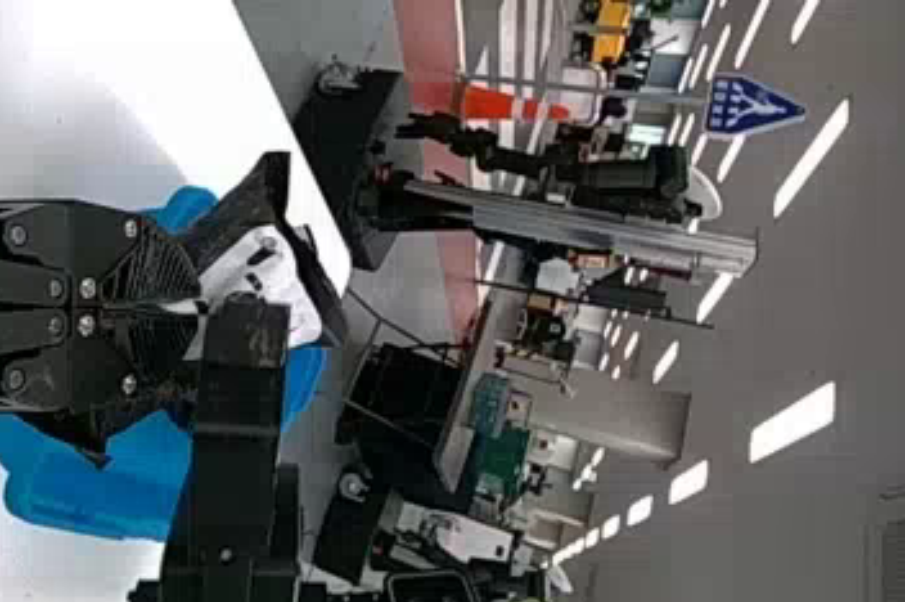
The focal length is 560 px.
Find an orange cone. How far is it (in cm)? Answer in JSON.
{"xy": [487, 106], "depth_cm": 383.0}
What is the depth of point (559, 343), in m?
9.248
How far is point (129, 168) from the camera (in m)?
0.420
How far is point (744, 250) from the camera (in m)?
1.653
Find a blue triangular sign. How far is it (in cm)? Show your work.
Pixel: (749, 109)
Edge pixels: (708, 106), (803, 106)
Size in pixels = 803 - 708 = 95 px
Actual size ~ 53.0 cm
Distance from the camera = focal length * actual size / size in pixels = 560 * 53.0 / 95 = 312.4 cm
